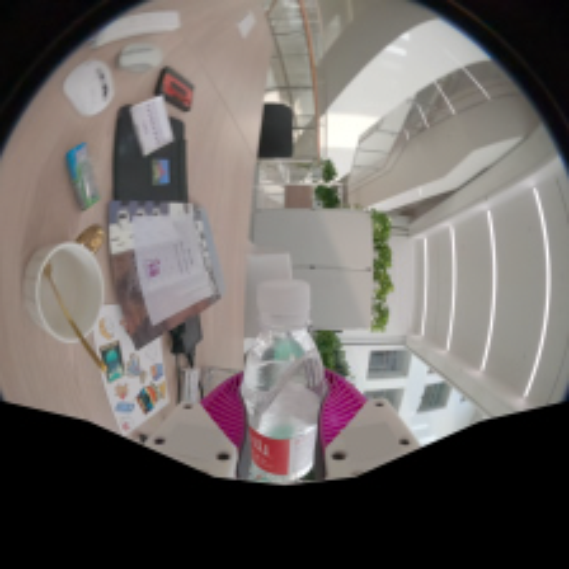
A string stretched from the spot at pixel column 321, row 288 to the spot at pixel column 392, row 344 would measure 6.11 m.
In camera coordinates, the spot at pixel column 250, row 267 has a depth of 0.90 m.
From where the picture was taken, the spot at pixel column 301, row 237 is about 2.66 m away.
The camera is separated from the spot at pixel column 321, row 288 by 2.63 m.
The picture puts the spot at pixel column 361, row 229 at a depth of 2.52 m.
The spot at pixel column 392, row 344 has a depth from the camera of 7.20 m.
The picture puts the spot at pixel column 308, row 148 at a depth of 3.78 m.
